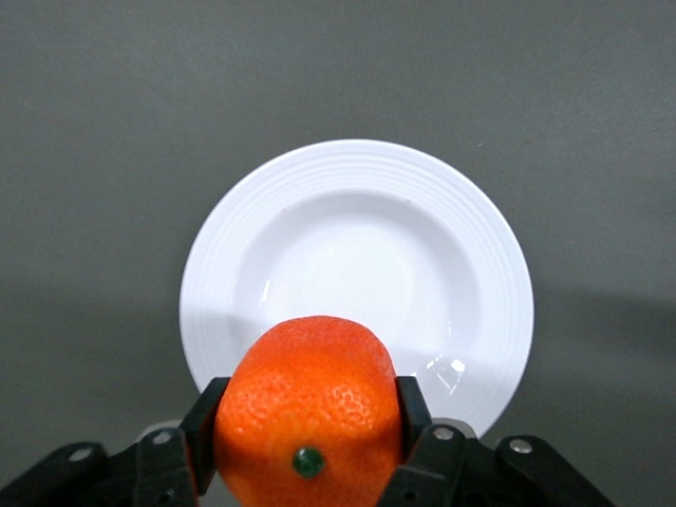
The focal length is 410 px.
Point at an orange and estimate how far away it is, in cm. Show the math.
Pixel: (308, 423)
Endpoints: (218, 411), (398, 411)
Size in pixels = 398 - 218 = 180 px
True size: about 5.8 cm
Depth = focal length * true size / size in pixels = 410 * 5.8 / 180 = 13.2 cm
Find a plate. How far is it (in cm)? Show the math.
Pixel: (364, 231)
Endpoints: (192, 248), (532, 305)
Size in pixels = sqrt((532 - 192)^2 + (305 - 248)^2) = 345 px
True size: about 21.4 cm
Depth = focal length * true size / size in pixels = 410 * 21.4 / 345 = 25.4 cm
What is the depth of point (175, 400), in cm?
30.2
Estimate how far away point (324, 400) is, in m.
0.123
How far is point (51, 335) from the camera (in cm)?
30.2
